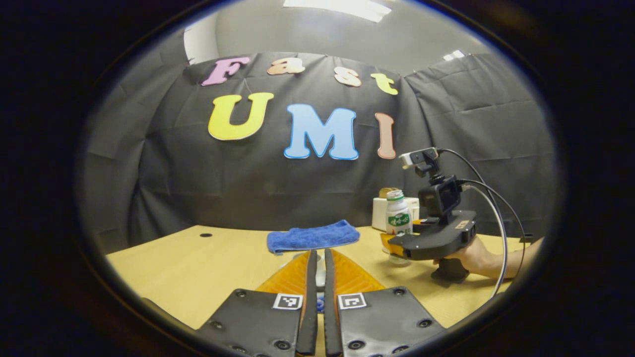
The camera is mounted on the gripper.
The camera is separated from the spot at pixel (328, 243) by 525 millimeters.
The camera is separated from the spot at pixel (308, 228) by 663 millimeters.
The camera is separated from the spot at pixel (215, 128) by 623 millimeters.
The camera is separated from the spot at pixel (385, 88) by 897 millimeters.
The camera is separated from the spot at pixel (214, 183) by 633 millimeters.
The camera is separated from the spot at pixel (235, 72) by 675 millimeters.
